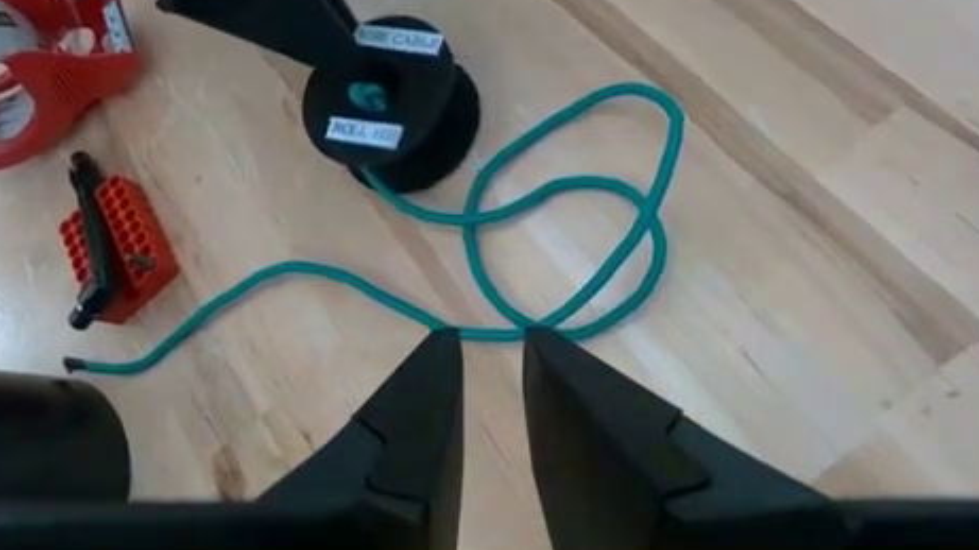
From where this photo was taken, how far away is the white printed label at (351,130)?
The estimated depth of the white printed label at (351,130) from the camera is 27 cm.

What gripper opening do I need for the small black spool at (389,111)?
The small black spool at (389,111) is roughly 6 cm across.

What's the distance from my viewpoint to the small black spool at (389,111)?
The small black spool at (389,111) is at a depth of 27 cm.

